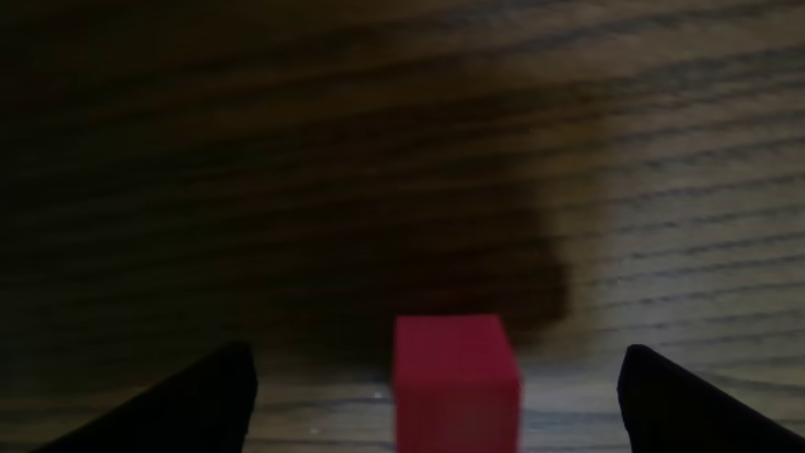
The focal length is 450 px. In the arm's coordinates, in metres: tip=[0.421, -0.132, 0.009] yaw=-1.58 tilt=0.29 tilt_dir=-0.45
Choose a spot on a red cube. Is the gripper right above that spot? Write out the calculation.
Red cube: pixel (458, 384)
Going straight down, the gripper lands at: (432, 371)
Offset right in the image ~ 0.003 m
Offset up in the image ~ 0.010 m, after correcting for the viewing angle (in raw pixels, the point is below the landing spot)
Image right, in the arm's axes = (cos(yaw), sin(yaw)) = (cos(-1.58), sin(-1.58)) = (-0.009, -1.000)
Image up, in the arm's axes = (-sin(yaw), cos(yaw)) = (1.000, -0.009)
Move = offset right * image right + offset up * image up = 0.003 * (-0.009, -1.000) + 0.010 * (1.000, -0.009) = (0.010, -0.003) m
New position = tip + move = (0.421, -0.132) + (0.010, -0.003) = (0.431, -0.135) m
Distance to move = sqrt(0.010**2 + (-0.003)**2) = 0.010 m
Lined up (within 0.02 m)? 0.010 < 0.02, so yes
